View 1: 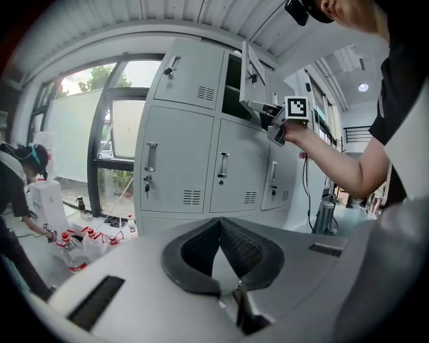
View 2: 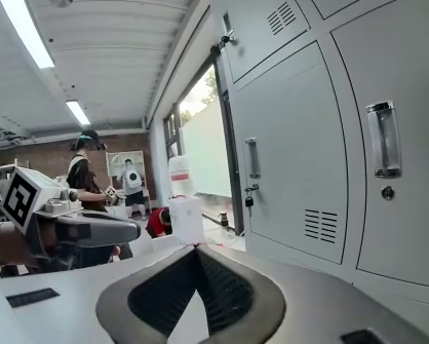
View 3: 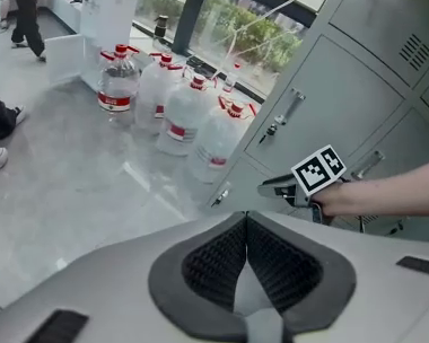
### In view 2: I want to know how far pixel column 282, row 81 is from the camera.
29.7 cm

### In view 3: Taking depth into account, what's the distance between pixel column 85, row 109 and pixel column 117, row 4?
75.2 cm

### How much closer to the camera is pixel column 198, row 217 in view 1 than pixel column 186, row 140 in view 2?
231.6 cm

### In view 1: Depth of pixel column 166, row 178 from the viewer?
36.7 cm

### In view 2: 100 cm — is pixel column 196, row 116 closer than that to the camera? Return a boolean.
False

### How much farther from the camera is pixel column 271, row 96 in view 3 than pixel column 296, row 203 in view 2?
9.5 cm

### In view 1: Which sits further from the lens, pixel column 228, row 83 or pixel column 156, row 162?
Pixel column 228, row 83

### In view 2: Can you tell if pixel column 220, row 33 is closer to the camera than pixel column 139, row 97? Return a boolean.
True

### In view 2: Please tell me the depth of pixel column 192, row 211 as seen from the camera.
161.8 cm

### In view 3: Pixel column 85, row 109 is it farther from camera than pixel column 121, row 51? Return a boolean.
True

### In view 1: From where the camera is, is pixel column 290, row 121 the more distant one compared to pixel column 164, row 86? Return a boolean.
False

